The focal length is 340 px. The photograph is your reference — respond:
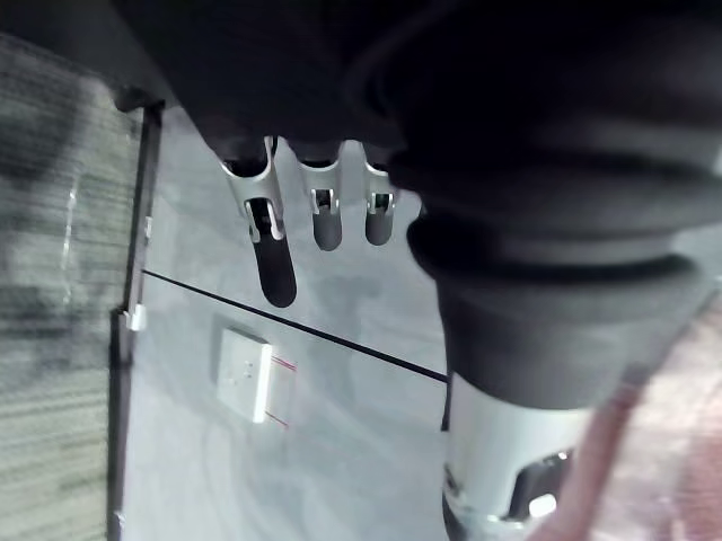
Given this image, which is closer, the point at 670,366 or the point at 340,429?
the point at 670,366

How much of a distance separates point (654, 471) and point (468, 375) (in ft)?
0.527

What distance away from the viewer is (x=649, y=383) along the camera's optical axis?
0.550ft

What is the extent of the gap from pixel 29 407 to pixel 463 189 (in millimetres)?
721

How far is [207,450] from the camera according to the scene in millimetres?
443

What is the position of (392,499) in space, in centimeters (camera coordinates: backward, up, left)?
(-25.7, -16.1, -1.6)

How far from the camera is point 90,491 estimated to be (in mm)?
592

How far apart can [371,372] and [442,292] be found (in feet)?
0.687

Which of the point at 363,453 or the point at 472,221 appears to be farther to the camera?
the point at 363,453

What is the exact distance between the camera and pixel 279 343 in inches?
13.87

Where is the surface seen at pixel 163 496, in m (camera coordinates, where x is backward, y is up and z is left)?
(-0.534, -0.329, 0.320)

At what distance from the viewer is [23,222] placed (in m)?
0.473

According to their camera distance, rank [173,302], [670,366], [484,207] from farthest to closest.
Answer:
[173,302]
[670,366]
[484,207]

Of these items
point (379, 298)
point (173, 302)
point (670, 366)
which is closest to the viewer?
point (670, 366)

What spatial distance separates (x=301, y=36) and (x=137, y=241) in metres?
0.639

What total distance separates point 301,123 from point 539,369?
0.250 ft

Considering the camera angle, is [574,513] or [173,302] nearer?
[574,513]

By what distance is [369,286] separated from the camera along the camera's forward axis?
0.277 m

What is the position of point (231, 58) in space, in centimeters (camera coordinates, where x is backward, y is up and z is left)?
(-6.8, 4.5, 2.7)

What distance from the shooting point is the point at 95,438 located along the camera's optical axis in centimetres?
58.3

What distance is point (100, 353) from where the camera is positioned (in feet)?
1.861

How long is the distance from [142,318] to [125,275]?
7.7 cm

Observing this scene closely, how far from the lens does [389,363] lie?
262mm
